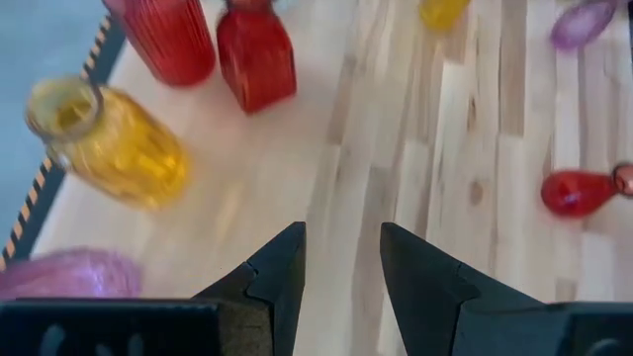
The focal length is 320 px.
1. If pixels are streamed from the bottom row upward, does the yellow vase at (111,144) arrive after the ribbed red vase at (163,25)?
no
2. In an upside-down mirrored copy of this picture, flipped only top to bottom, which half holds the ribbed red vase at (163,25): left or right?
left
